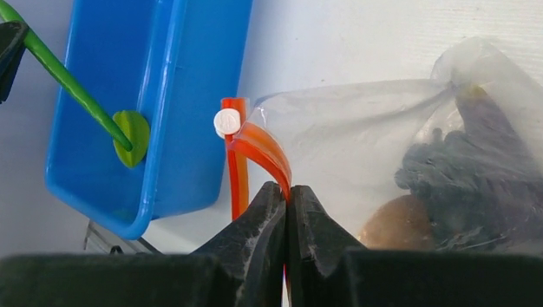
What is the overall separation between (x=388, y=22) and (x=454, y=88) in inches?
3.79

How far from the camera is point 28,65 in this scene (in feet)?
2.01

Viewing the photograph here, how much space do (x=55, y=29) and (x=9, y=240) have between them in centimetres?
36.4

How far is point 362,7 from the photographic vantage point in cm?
38.7

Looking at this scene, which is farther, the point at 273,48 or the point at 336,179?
the point at 273,48

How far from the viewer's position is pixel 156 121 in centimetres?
39.9

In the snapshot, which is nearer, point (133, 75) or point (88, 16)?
point (88, 16)

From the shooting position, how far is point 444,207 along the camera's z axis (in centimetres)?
32.1

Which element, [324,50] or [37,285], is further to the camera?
[324,50]

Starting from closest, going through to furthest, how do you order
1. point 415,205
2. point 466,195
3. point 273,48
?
point 466,195 → point 415,205 → point 273,48

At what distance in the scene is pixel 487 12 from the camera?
0.995ft

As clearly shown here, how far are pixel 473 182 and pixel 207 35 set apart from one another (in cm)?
32.1

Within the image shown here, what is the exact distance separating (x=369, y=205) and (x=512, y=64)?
178mm

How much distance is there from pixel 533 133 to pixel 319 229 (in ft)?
0.87

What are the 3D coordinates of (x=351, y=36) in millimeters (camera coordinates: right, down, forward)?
(86, -125, 393)

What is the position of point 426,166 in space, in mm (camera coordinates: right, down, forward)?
(144, 12, 338)

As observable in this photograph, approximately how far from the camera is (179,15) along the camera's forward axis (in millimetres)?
395

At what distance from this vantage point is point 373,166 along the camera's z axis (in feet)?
1.24

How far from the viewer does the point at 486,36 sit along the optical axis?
11.90 inches

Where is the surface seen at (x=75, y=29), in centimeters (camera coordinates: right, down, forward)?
(-30.3, -19.3, 58.9)

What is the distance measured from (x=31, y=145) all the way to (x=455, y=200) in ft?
2.15

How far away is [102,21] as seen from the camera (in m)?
0.61

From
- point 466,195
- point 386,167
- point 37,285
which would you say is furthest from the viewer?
point 386,167
